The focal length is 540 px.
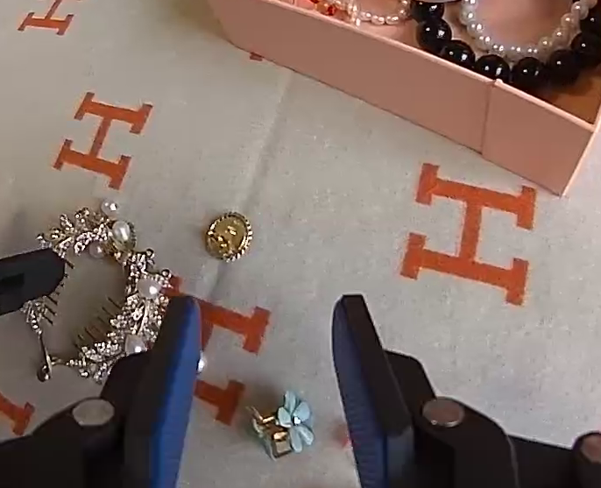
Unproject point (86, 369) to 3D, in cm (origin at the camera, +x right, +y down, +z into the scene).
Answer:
(-8.7, 5.4, 20.5)

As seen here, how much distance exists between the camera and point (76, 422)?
7.7 cm

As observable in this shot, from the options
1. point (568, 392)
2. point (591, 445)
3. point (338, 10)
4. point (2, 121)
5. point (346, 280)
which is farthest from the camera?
point (2, 121)

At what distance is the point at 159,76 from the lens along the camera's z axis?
24.6 cm

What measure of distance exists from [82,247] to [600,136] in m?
0.22

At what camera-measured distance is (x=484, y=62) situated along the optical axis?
193mm

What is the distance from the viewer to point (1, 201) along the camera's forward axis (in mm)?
247

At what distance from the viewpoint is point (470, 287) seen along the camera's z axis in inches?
7.19

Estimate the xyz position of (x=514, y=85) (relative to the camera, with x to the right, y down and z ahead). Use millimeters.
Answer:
(85, -60, 192)

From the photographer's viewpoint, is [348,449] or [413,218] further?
[413,218]

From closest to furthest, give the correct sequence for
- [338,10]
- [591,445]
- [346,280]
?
[591,445] < [346,280] < [338,10]

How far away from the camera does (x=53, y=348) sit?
212 millimetres

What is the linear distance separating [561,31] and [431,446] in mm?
182

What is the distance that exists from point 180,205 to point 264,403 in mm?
89

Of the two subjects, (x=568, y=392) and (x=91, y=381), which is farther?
(x=91, y=381)

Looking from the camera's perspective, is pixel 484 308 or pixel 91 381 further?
pixel 91 381

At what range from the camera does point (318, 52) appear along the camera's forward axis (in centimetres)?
20.0

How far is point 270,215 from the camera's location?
209 millimetres

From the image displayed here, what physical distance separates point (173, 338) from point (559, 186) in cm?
14.5

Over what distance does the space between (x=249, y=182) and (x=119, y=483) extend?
0.16 metres

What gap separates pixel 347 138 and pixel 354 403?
0.441 ft

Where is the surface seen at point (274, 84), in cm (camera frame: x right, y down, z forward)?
(-1.1, -7.0, 22.9)

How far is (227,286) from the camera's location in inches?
8.02
